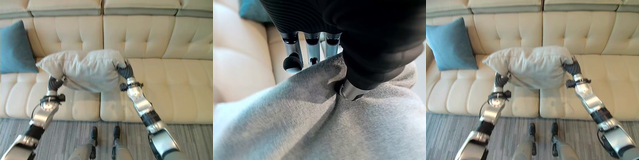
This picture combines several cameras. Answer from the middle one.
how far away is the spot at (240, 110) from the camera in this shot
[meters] Approx. 0.094 meters.
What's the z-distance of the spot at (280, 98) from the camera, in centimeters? Approx. 9.0 centimeters.
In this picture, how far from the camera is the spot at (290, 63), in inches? Approx. 4.4 inches.
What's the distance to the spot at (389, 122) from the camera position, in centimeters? Approx. 9.7 centimeters.
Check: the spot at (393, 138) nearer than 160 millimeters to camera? Yes.
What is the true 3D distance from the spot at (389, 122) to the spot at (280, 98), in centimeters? Approx. 10.3 centimeters.
